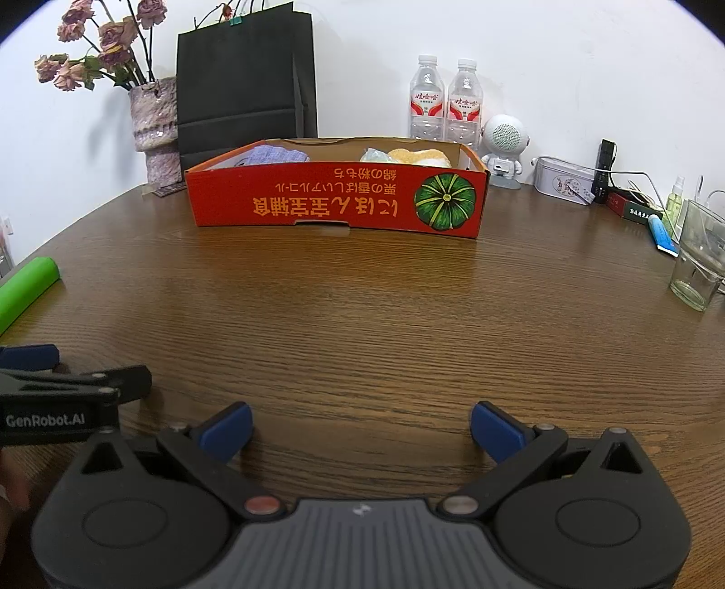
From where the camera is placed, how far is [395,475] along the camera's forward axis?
0.13m

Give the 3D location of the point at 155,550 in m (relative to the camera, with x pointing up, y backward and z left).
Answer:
(-0.036, -0.038, 0.033)

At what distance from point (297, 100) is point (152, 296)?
0.41 m

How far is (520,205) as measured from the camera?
434 millimetres

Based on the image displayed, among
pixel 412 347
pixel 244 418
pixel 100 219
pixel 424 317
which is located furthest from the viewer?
pixel 100 219

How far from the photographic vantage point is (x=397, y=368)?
0.603 ft

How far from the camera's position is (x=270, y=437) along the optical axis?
14.8cm

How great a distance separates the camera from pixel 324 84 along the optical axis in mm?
520

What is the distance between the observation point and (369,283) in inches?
9.94

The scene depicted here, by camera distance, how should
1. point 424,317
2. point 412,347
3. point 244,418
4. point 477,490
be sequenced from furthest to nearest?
point 424,317 > point 412,347 > point 244,418 > point 477,490

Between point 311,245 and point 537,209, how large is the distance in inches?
13.52

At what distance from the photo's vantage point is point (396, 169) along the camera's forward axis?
0.945 ft

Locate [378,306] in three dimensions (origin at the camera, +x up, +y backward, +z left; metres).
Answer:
(0.014, -0.228, -0.011)

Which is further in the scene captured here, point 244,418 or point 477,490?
point 244,418

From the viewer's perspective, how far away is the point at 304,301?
0.770ft

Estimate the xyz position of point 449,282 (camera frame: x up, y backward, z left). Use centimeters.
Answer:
(3.5, -25.5, -6.8)

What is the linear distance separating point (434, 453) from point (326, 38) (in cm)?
68.2

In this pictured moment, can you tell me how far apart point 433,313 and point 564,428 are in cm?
11.3

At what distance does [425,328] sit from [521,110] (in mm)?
550

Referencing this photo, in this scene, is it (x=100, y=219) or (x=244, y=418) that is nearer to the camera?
(x=244, y=418)

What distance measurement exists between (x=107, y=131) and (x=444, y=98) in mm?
861

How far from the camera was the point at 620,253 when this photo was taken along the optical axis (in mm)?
329

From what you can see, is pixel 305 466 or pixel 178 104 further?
pixel 178 104
